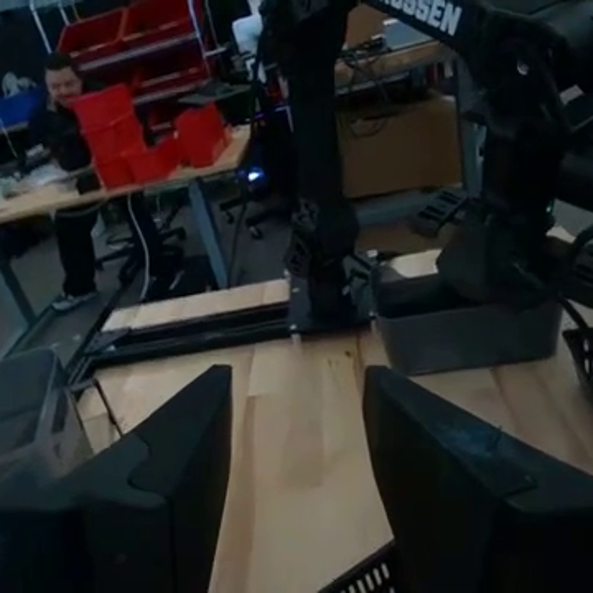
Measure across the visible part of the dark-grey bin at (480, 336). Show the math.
Actual span ≈ 18.4 cm
Edge pixels: (378, 326), (559, 326)
Span in pixels = 559 - 378 = 181 px
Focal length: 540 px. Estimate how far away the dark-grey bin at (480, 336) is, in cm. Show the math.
Distance = focal length × actual span / span in pixels = 540 × 18.4 / 181 = 54.9 cm
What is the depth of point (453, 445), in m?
0.071
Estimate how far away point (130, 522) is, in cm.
4.4
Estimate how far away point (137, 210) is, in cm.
300.2
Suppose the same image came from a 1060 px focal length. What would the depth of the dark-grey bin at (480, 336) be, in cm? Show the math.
Distance = focal length × actual span / span in pixels = 1060 × 18.4 / 181 = 107.8 cm
